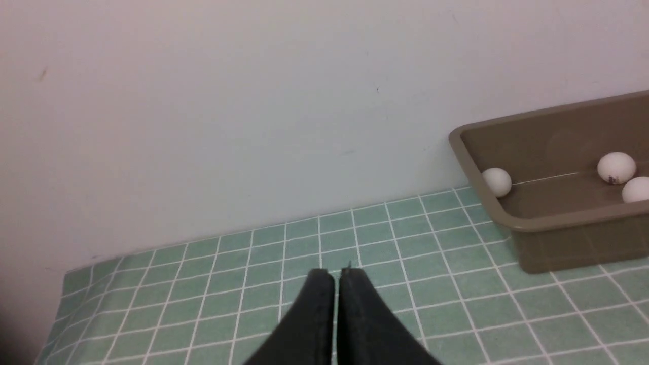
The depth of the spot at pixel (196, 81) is 21.7 inches.
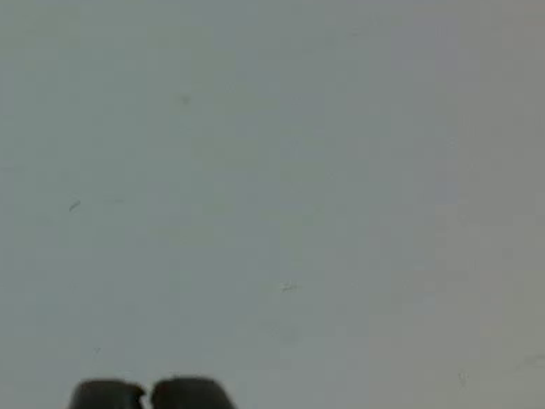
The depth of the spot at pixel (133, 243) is 22.9 inches.
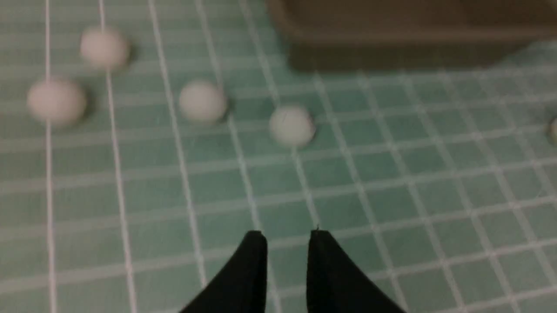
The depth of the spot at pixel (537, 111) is 19.6 inches.
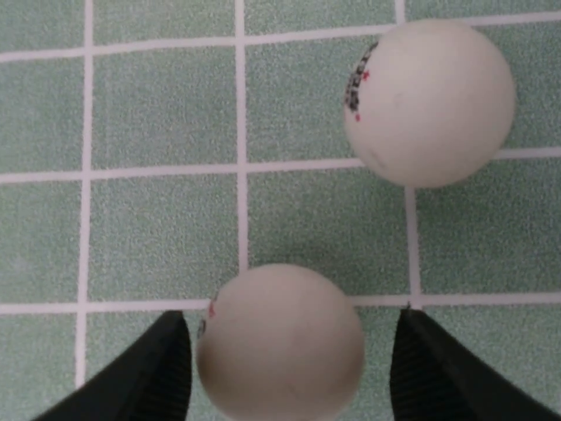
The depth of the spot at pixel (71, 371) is 5.9 inches.
